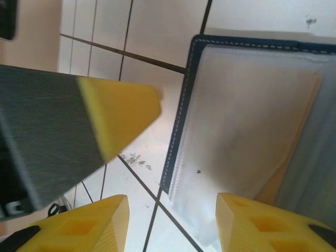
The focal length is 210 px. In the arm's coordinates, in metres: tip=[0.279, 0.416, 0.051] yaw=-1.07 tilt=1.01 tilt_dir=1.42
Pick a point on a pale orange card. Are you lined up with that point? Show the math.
Pale orange card: at (272, 187)
Going straight down, the gripper lands at: (211, 195)
Gap right in the picture ≈ 0.033 m
Gap up in the picture ≈ 0.009 m
Picture right, in the arm's axes = (cos(yaw), sin(yaw)) = (cos(-1.07), sin(-1.07)) = (0.480, -0.877)
Picture up, in the arm's axes = (-sin(yaw), cos(yaw)) = (0.877, 0.480)
Move = gap right × picture right + gap up × picture up = 0.033 × (0.480, -0.877) + 0.009 × (0.877, 0.480) = (0.024, -0.025) m
New position = tip + move = (0.279, 0.416) + (0.024, -0.025) = (0.303, 0.391) m
Length of the move = √(0.024² + (-0.025)²) = 0.035 m
Lined up (within 0.02 m)? 0.035 ≥ 0.02, so no
